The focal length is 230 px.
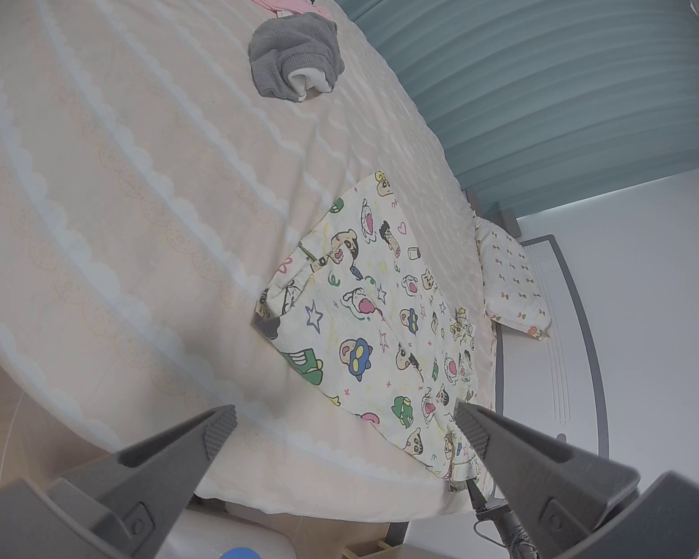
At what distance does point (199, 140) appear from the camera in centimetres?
17.2

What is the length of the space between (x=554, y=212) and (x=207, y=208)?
78.57 inches

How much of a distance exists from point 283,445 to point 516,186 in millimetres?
1910

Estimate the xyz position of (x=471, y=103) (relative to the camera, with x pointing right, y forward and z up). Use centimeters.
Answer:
(71.6, 109.6, 104.1)

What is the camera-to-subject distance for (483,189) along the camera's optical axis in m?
1.50

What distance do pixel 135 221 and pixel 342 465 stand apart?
0.28 m

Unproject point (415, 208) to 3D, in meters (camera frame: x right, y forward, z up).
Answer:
(0.148, 0.508, 0.159)

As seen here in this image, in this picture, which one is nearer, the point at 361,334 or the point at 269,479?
the point at 269,479

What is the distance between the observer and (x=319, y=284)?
0.734ft

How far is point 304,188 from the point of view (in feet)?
0.84

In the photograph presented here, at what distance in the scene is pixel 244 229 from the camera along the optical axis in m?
0.19

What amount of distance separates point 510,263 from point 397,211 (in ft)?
3.25

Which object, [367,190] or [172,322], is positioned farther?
[367,190]

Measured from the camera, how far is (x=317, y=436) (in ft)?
0.62

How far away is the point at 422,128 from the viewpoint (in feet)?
3.02

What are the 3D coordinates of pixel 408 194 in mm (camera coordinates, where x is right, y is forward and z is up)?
(131, 501, 190)

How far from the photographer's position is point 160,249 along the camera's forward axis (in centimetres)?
13.4

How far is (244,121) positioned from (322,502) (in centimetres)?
40.8

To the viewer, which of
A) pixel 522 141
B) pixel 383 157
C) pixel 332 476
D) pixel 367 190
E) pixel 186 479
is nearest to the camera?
pixel 186 479

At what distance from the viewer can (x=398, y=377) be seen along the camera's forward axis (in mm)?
288

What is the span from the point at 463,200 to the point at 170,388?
4.406ft

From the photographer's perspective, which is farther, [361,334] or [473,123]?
[473,123]

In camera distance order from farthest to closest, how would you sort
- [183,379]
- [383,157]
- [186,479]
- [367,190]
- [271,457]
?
[383,157] → [367,190] → [271,457] → [183,379] → [186,479]
